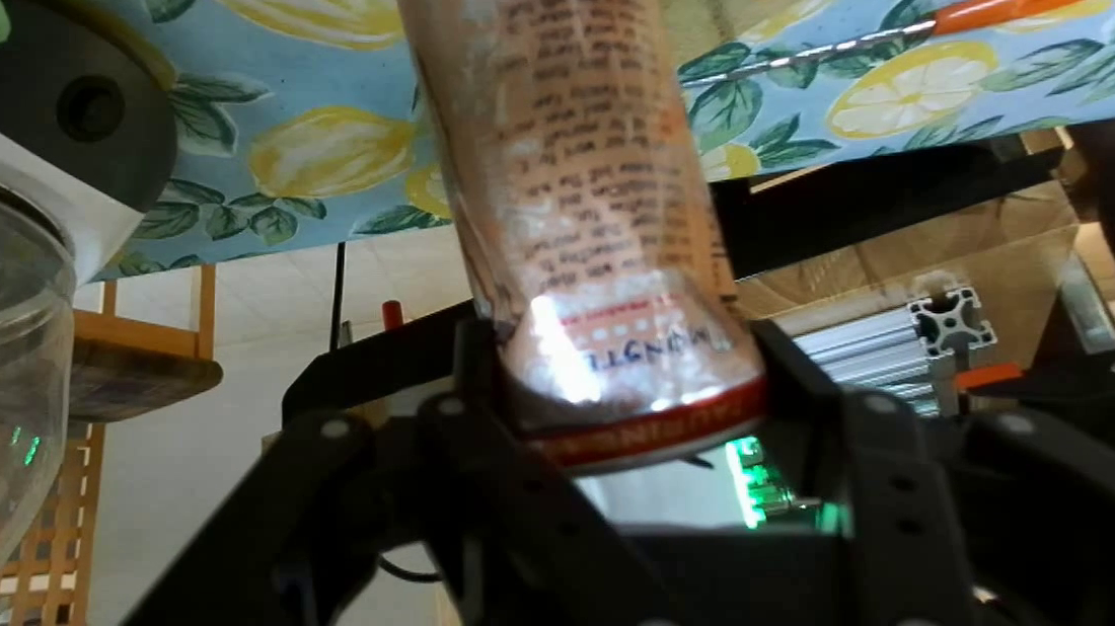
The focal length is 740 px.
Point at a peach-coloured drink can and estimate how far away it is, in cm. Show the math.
Position in the image: (598, 269)
Edges: (449, 198), (688, 131)
Size in the image = √((688 - 449)² + (198 - 131)²) = 248 px
True size ≈ 5.0 cm
Depth = focal length · true size / size in the image = 740 · 5.0 / 248 = 14.9 cm
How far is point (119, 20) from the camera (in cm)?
26.2
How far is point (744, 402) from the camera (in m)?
0.137
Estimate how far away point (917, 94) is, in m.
0.372
